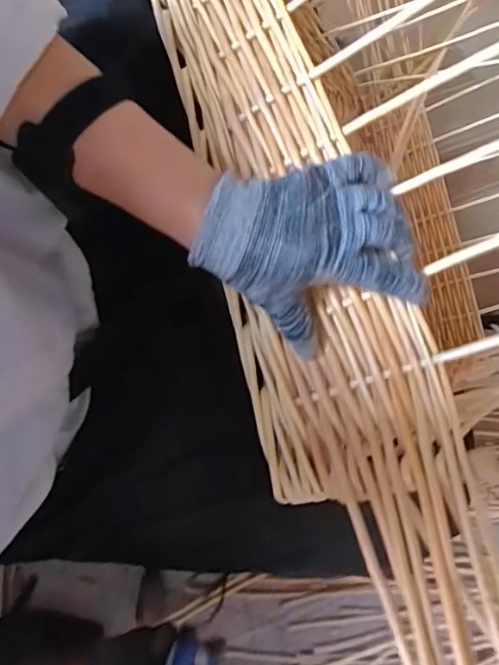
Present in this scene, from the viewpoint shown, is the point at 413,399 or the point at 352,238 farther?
the point at 413,399

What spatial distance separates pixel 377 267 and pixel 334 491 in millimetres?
152

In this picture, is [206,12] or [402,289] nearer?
[402,289]

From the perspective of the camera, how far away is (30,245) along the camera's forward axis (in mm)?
341

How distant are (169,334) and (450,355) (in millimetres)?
226

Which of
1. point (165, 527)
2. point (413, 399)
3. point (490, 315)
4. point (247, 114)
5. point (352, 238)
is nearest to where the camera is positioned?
point (352, 238)

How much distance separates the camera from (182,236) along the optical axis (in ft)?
1.02

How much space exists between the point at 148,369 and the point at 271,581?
51.3 centimetres

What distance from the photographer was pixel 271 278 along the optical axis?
0.29m

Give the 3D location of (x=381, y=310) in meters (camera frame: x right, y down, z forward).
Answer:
(0.088, -0.016, 0.320)

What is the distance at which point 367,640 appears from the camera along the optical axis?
2.517 ft

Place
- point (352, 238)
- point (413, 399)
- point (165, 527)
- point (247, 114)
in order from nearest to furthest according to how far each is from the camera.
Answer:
1. point (352, 238)
2. point (413, 399)
3. point (247, 114)
4. point (165, 527)

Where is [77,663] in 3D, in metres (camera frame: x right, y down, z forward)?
(-0.145, 0.275, 0.490)

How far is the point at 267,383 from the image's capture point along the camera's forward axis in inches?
14.17

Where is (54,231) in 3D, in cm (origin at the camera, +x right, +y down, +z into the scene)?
(-14.3, -7.8, 36.6)

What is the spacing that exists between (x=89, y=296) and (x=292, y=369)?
0.623 ft

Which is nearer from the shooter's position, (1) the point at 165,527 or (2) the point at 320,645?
(1) the point at 165,527

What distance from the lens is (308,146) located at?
1.072 ft

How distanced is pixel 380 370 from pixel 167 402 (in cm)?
17.3

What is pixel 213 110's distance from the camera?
0.36 meters

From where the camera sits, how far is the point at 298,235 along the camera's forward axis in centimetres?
27.8

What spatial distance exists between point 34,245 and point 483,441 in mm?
708

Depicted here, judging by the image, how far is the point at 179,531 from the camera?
412 millimetres
